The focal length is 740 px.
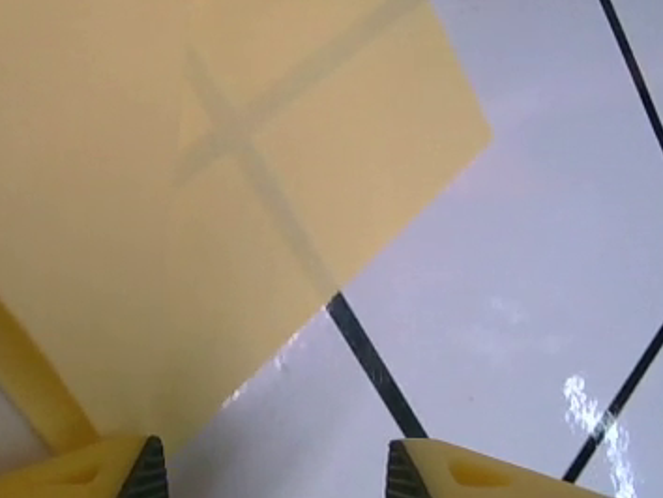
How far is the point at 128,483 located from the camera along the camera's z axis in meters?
0.078

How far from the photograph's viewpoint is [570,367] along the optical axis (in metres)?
0.159

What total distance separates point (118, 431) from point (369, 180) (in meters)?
0.057

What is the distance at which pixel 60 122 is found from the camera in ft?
0.306

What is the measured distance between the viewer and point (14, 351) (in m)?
0.090

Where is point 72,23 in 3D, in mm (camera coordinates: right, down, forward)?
(-34, -30, 94)

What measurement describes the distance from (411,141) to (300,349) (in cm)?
4.2

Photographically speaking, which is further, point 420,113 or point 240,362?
point 420,113

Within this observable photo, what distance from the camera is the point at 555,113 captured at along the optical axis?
0.514ft

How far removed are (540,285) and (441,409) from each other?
35 millimetres

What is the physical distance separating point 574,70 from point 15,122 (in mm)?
118

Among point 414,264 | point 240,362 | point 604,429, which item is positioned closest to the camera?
point 240,362

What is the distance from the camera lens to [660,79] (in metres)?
0.181

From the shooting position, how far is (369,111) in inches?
4.95

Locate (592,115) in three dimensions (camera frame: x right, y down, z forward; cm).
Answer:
(5.7, -2.9, 16.5)

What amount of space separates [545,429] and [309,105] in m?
0.083

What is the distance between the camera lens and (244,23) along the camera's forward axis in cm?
11.0

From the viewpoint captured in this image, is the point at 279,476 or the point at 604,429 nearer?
the point at 279,476

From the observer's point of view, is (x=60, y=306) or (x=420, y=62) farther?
(x=420, y=62)

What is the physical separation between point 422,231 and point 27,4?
0.075m

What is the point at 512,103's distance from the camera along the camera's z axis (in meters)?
0.148

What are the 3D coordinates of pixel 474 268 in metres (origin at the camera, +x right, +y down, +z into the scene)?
(0.026, 0.003, 0.142)

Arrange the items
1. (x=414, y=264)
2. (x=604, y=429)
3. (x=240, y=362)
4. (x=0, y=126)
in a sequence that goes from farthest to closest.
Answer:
(x=604, y=429) > (x=414, y=264) > (x=240, y=362) > (x=0, y=126)
